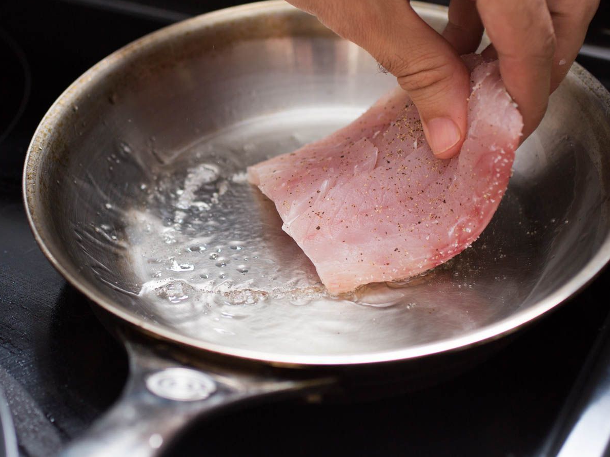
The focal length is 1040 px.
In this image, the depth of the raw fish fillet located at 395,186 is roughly fifty centimetres.
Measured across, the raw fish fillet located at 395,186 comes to eight centimetres.
